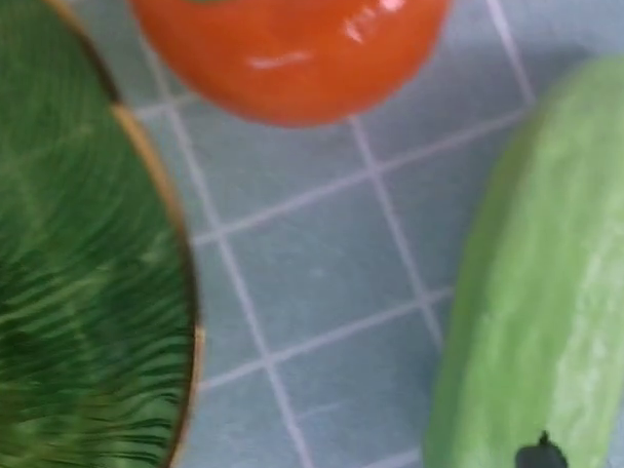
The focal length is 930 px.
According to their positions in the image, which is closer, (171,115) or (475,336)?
(475,336)

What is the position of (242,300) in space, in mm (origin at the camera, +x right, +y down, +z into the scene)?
(-20, 19, 272)

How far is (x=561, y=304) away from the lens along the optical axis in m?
0.20

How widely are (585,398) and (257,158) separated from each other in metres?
0.12

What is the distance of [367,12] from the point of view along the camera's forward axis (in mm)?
216

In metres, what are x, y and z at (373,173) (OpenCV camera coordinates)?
(0.017, -0.017, 0.266)

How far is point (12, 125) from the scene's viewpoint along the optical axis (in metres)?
0.28

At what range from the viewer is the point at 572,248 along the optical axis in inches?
8.08

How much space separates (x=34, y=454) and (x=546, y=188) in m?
0.17

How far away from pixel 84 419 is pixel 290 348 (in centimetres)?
6.2

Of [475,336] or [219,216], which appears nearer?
[475,336]

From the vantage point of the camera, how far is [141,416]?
260mm

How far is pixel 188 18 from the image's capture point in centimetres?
22.3

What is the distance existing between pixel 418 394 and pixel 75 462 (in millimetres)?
100

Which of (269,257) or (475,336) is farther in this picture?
(269,257)

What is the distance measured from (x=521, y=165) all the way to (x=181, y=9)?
0.284 feet

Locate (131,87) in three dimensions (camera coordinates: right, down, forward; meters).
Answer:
(-0.051, -0.042, 0.280)

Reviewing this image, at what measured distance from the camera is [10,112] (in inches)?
10.84

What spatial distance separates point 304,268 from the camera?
268 mm

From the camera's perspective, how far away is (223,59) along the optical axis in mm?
224
